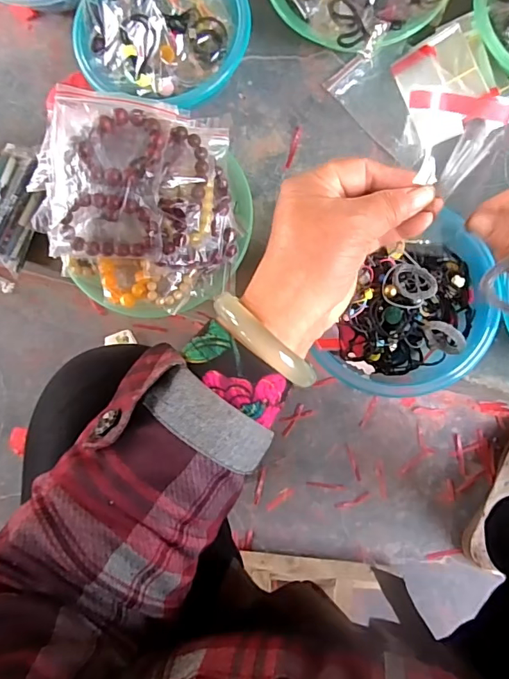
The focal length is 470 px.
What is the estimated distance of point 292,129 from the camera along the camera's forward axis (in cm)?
62.1

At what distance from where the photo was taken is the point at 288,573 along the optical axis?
72.1cm

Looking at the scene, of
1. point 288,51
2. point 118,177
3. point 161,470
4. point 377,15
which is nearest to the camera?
point 161,470

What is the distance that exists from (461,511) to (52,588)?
2.152ft

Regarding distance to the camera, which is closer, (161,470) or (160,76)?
(161,470)

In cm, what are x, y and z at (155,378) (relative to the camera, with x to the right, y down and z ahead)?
(-5.2, 2.0, 25.5)

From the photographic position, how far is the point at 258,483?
77.2cm

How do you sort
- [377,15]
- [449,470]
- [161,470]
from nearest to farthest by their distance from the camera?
[161,470] → [377,15] → [449,470]

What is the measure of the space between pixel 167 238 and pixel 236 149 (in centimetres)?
21.2

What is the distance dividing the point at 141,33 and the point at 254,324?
1.601ft

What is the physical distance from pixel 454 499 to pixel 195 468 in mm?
614

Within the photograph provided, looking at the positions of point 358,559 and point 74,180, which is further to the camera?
point 358,559

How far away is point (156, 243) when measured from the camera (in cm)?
48.0

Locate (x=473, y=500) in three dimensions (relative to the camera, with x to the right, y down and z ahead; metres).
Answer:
(0.340, 0.248, 0.726)

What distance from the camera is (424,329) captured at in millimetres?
530

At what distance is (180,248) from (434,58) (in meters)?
0.419

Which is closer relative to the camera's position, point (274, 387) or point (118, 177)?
point (274, 387)

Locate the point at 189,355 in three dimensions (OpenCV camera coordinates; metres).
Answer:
(-0.035, 0.008, 0.262)

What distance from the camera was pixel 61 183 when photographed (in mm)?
469

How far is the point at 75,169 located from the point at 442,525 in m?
0.707

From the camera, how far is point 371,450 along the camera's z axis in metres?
0.758

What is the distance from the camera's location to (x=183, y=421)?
251 mm

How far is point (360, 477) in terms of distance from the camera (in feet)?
2.477
